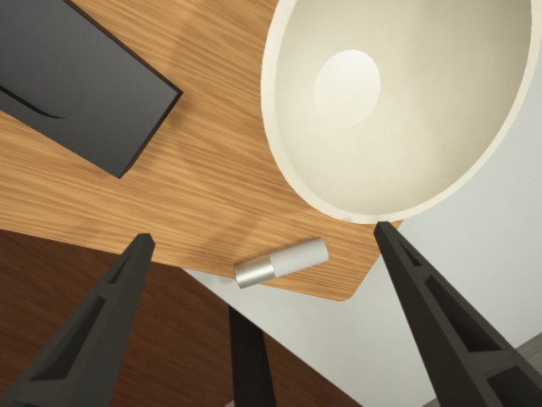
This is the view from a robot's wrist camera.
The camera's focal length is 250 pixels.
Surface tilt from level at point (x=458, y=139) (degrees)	68
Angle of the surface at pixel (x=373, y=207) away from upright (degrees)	13
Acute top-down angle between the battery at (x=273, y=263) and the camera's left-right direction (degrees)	13
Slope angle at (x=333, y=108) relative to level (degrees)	0
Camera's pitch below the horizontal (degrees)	63
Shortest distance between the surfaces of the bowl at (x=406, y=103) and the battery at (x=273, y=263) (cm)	4.8
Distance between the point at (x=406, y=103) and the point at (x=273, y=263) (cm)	12.7
